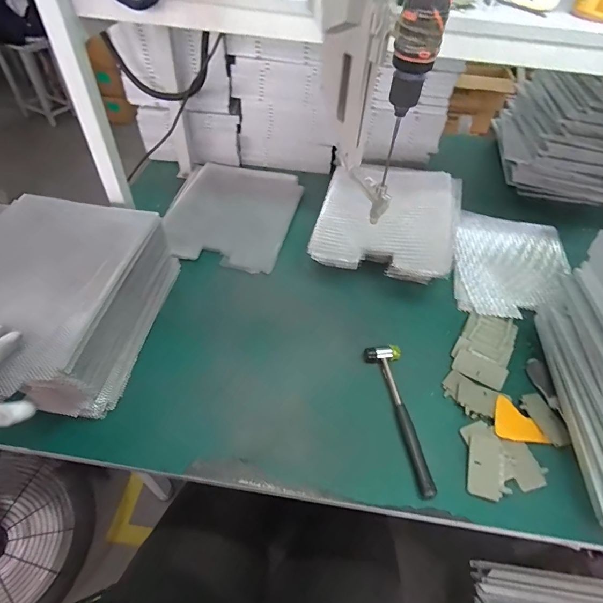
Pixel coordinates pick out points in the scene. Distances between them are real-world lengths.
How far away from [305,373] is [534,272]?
54.4 centimetres

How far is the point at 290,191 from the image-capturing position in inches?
37.84

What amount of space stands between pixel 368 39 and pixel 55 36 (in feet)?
1.504

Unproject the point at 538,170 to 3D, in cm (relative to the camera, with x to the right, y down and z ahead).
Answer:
(62.8, -34.8, 99.8)

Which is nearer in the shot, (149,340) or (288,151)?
(149,340)

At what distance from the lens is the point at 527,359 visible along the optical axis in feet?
2.192

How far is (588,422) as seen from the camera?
530mm

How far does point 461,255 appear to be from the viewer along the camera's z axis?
2.759 ft

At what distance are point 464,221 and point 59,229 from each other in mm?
865

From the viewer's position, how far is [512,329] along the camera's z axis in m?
0.694

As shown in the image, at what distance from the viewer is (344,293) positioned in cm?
76.8

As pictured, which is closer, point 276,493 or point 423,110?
point 276,493

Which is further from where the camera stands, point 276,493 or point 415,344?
point 415,344

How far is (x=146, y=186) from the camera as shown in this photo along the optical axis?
3.129 feet

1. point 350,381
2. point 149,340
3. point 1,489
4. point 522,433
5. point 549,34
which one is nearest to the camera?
point 549,34

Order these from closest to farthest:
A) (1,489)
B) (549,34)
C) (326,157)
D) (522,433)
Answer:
(549,34) < (522,433) < (1,489) < (326,157)

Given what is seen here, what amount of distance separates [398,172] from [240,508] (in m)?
0.824

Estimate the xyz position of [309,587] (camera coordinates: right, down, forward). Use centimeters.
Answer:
(1.3, 44.2, 58.2)

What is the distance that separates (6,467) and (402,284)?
0.956 metres

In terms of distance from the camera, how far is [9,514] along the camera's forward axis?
844mm

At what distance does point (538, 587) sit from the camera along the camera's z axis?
602 millimetres

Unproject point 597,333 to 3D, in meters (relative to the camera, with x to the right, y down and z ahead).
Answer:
(0.417, 0.045, 0.531)

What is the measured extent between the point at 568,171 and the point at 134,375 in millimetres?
1120
